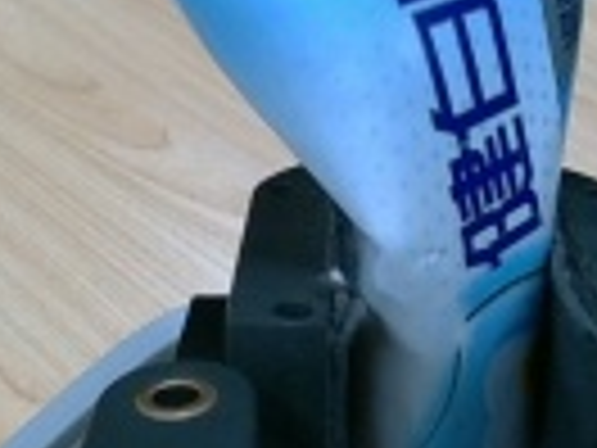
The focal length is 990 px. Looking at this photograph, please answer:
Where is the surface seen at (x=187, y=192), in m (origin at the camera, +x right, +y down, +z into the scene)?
(-0.037, -0.011, 0.337)

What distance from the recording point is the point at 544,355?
0.290 feet

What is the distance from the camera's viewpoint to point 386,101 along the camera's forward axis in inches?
3.12

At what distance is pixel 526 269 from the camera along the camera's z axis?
86 mm

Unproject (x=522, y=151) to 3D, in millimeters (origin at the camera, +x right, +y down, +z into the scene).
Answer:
(19, -6, 84)

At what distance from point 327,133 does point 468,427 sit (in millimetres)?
29

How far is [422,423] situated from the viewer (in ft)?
0.283

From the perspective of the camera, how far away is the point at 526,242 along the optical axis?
0.280 feet

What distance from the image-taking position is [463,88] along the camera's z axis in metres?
0.081

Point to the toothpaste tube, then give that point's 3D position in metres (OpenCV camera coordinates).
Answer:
(391, 11), at (0.007, -0.017, 0.078)

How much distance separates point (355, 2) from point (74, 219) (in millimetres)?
267

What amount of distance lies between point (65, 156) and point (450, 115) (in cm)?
28.6

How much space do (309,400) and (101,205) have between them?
10.49 inches

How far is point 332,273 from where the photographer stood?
8.5 cm

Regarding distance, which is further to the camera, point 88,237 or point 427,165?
point 88,237

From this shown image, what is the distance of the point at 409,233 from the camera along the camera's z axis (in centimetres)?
8.2
